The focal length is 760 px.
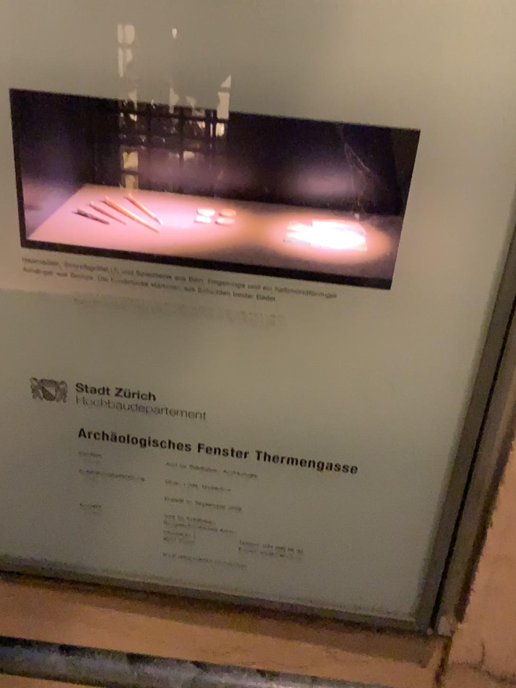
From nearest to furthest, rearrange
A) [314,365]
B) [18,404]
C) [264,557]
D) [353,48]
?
[353,48], [314,365], [18,404], [264,557]

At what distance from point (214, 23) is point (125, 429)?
17.2 inches

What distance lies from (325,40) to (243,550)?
0.58 meters

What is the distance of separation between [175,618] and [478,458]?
1.47ft

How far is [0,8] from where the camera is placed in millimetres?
636

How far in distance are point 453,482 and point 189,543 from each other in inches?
12.5

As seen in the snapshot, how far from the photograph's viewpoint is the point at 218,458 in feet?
2.78

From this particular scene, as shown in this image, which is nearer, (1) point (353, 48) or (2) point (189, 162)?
(1) point (353, 48)

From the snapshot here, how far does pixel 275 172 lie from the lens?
0.92 meters

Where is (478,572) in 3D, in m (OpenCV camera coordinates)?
(0.26, 0.27, 0.90)

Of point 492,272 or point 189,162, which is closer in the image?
point 492,272

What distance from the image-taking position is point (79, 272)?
76cm

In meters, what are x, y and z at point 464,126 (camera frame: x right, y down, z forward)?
(0.18, -0.19, 0.65)

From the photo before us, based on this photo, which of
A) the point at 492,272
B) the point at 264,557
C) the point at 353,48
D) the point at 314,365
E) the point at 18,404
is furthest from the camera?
the point at 264,557

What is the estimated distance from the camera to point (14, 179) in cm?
71

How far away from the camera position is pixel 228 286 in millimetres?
747

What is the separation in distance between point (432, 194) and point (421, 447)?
11.0 inches

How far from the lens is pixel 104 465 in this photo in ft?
2.86

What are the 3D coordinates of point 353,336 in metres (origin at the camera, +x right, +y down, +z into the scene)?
(0.10, -0.01, 0.76)

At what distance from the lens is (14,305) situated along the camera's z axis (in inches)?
30.7

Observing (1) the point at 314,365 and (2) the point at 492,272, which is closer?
(2) the point at 492,272

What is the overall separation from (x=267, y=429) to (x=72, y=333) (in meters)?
0.23

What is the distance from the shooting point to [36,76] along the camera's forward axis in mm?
661
